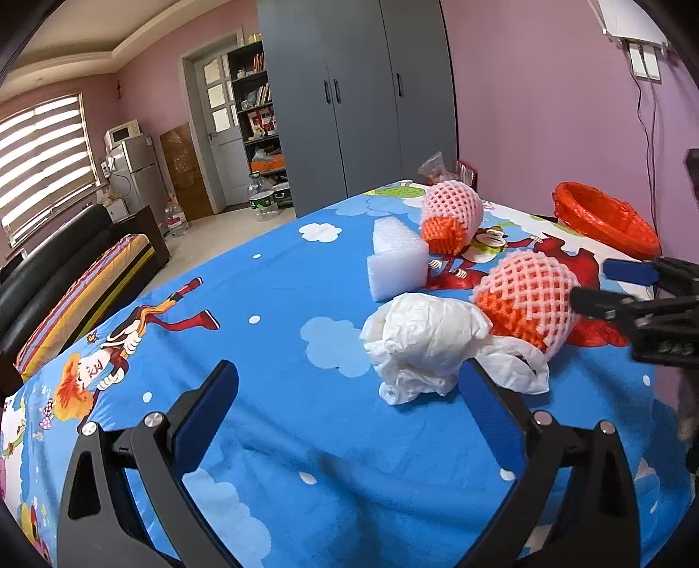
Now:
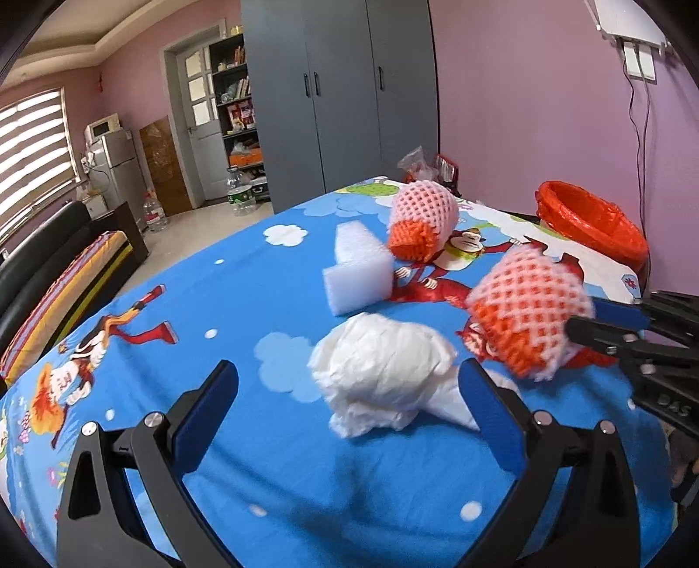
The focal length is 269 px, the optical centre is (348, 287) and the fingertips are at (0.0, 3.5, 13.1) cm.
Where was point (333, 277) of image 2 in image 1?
[374, 265]
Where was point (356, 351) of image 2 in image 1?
[406, 319]
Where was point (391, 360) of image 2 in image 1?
[439, 325]
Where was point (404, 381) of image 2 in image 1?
[450, 344]
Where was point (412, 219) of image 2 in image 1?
[442, 215]
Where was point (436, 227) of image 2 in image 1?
[464, 223]
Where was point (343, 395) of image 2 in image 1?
[395, 360]
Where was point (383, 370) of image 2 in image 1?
[433, 334]
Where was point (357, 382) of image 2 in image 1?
[410, 345]
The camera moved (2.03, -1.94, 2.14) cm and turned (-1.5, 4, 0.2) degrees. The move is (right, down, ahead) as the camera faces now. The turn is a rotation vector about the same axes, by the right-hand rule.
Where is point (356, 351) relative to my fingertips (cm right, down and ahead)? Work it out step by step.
In image 1: (406, 319)
Lens distortion: small
With the camera's turn undone = (406, 319) rotated by (1.5, -4, -0.2) degrees = (387, 311)
Parallax in y = 311 - 351 = -40 px
Pixels from centre = 311 - 287 = 24 px
Depth = (focal length × move down - pixels from centre × move ahead) / parallax = (269 × (-1.94) - 24 × 2.14) / (-40) = (-521.86 - 51.36) / (-40) = -573.22 / (-40) = 14.3 cm
Right of the camera = (x - centre x) × depth / focal length = (356 - 348) × 14.3 / 269 = 0.4 cm
Down from the camera = (y - centre y) × depth / focal length = (351 - 287) × 14.3 / 269 = 3.4 cm
Offset = (right, down, depth) - fingertips = (0.4, 3.4, 14.3) - (0.0, 3.5, 13.1) = (0.4, -0.1, 1.2) cm
Between the fingers? maybe
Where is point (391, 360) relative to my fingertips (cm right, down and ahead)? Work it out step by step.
In image 1: (439, 325)
Lens distortion: small
With the camera's turn undone = (439, 325) rotated by (1.5, -4, -0.2) degrees = (418, 317)
Parallax in y = 317 - 360 = -43 px
Pixels from centre = 317 - 287 = 30 px
Depth = (focal length × move down - pixels from centre × move ahead) / parallax = (269 × (-1.94) - 30 × 2.14) / (-43) = (-521.86 - 64.2) / (-43) = -586.06 / (-43) = 13.6 cm
Right of the camera = (x - centre x) × depth / focal length = (391 - 348) × 13.6 / 269 = 2.2 cm
Down from the camera = (y - centre y) × depth / focal length = (360 - 287) × 13.6 / 269 = 3.7 cm
Offset = (right, down, depth) - fingertips = (2.2, 3.7, 13.6) - (0.0, 3.5, 13.1) = (2.2, 0.2, 0.5) cm
Between the fingers? maybe
